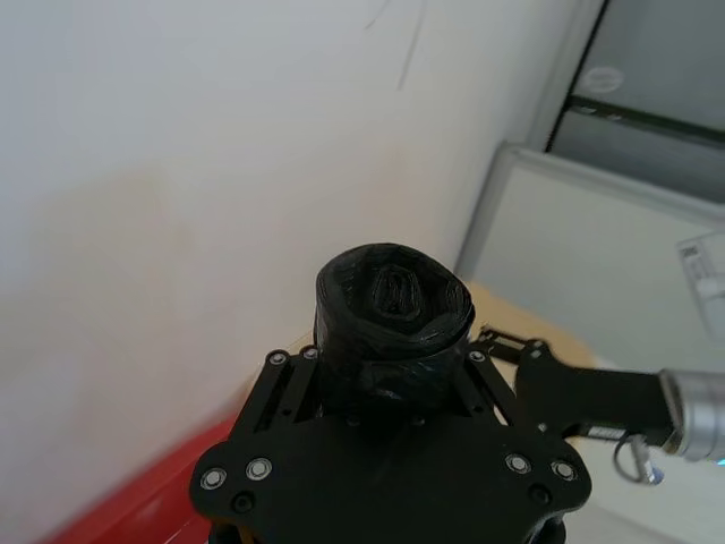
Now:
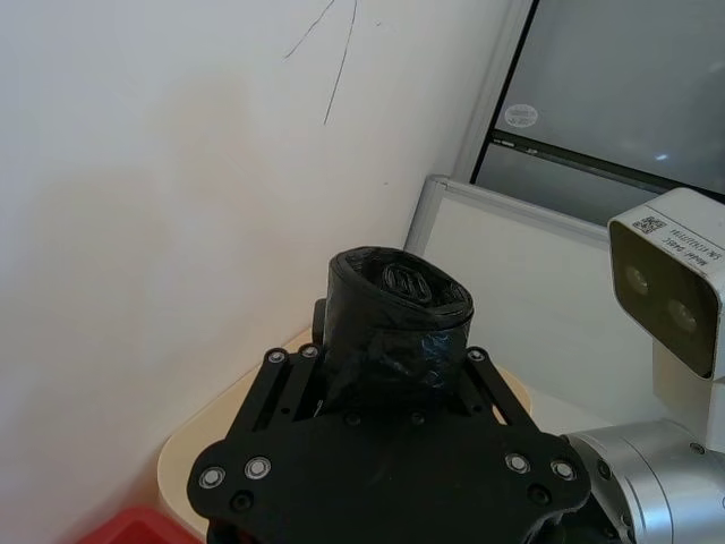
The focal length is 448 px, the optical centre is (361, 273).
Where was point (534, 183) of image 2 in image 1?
[615, 150]
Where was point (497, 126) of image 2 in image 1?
[577, 91]
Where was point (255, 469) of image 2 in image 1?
on the gripper
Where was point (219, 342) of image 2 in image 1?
[304, 292]
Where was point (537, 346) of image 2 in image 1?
[610, 318]
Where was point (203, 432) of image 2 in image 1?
hidden
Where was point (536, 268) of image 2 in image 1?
[611, 237]
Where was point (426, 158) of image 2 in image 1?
[498, 125]
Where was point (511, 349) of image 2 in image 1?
[582, 321]
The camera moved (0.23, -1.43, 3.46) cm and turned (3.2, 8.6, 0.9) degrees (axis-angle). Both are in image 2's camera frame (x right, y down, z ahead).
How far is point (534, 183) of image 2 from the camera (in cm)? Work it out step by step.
Match in image 1: (615, 150)
Lens distortion: small
With the camera's turn undone = (615, 150) rotated by (-3.2, -8.6, -0.9) degrees = (528, 181)
Shift in x = 528 − 534 = -6 px, too small to triangulate
Depth by eye ≈ 120.4 cm
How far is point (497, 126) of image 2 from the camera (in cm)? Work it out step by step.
Match in image 1: (577, 91)
Lens distortion: small
With the camera's turn undone = (577, 91) rotated by (-3.2, -8.6, -0.9) degrees = (493, 126)
Shift in x = 493 − 497 = -4 px, too small to triangulate
Depth by eye ≈ 118.5 cm
